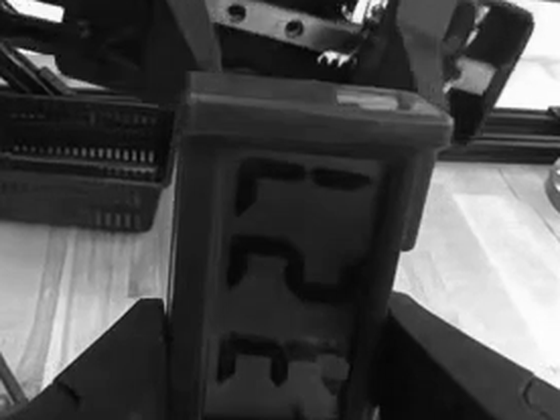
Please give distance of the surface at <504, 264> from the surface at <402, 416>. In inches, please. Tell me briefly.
Roughly 17.6 inches in a straight line.
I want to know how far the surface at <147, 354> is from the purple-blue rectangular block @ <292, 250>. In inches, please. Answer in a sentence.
My estimate is 0.9 inches.
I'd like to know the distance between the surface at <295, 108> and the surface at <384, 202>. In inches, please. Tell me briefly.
Best guess: 0.7 inches.
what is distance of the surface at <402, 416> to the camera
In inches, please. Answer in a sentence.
I'd say 3.5 inches.
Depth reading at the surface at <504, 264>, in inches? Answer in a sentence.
The surface at <504, 264> sits about 20.1 inches away.
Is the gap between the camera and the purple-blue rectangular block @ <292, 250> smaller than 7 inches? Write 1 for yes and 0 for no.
1
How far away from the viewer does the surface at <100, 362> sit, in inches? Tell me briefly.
Looks like 3.0 inches.
